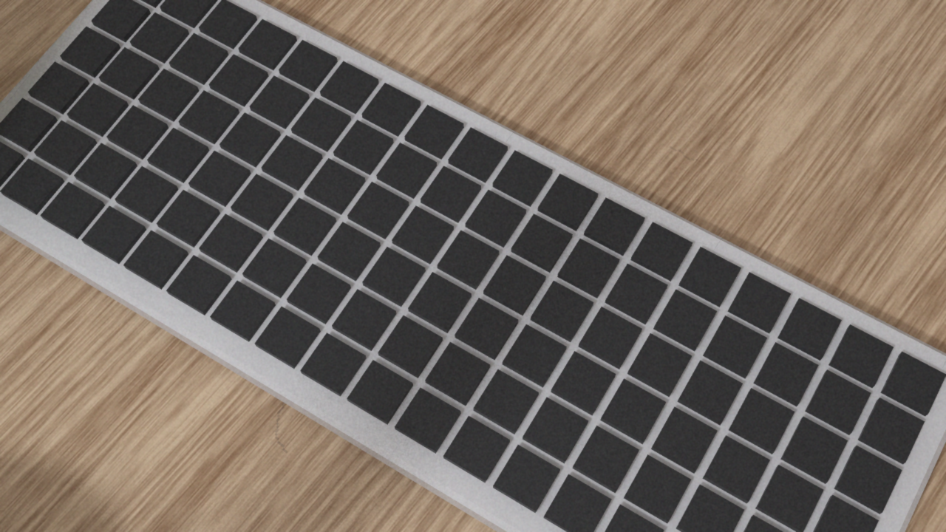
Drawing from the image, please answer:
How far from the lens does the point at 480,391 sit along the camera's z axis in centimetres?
38.9

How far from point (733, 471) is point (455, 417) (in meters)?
0.092

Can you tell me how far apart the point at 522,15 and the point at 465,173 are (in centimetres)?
8.5

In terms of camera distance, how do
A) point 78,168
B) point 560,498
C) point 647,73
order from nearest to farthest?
point 560,498
point 78,168
point 647,73

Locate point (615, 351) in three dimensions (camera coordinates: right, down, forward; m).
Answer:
(0.048, 0.029, 0.391)

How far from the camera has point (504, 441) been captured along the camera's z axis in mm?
378

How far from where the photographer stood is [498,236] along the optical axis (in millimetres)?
409

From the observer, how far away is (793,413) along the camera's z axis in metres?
0.381

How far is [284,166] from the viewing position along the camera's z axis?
421 millimetres

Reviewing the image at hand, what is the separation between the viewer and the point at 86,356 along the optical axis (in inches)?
16.14

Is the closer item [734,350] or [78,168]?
[734,350]

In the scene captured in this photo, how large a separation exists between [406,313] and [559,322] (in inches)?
2.10

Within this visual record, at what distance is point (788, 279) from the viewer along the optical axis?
404mm

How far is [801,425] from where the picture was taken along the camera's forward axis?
14.94 inches

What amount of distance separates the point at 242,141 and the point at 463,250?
0.093m

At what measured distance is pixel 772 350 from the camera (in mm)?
390

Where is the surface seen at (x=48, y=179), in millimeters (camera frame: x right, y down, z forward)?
(-155, -32, 420)

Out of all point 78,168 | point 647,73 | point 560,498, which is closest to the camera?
point 560,498

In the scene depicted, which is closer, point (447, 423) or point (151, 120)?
point (447, 423)

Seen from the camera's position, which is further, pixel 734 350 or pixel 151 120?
pixel 151 120

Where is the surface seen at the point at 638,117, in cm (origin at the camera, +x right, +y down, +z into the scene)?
(6.5, -5.8, 44.8)

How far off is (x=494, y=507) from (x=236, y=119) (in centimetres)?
17.5

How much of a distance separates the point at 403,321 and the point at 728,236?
0.414 feet
